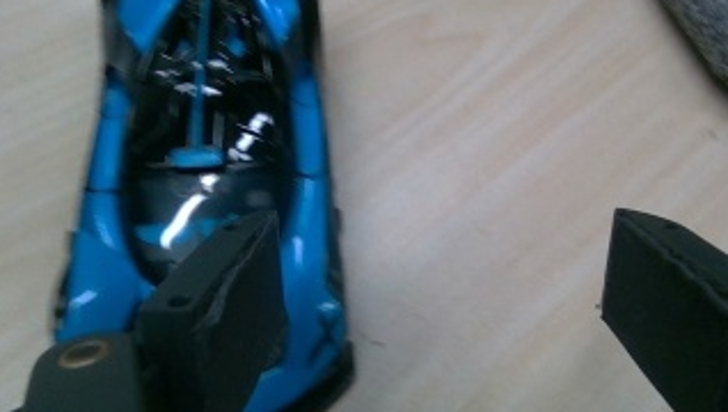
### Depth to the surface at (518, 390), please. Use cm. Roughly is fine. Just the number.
14

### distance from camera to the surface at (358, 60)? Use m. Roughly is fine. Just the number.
0.19

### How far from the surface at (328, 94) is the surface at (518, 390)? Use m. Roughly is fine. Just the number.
0.11

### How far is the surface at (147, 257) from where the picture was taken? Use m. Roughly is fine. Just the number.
0.12

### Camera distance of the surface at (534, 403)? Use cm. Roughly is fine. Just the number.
13

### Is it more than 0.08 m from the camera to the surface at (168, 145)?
yes

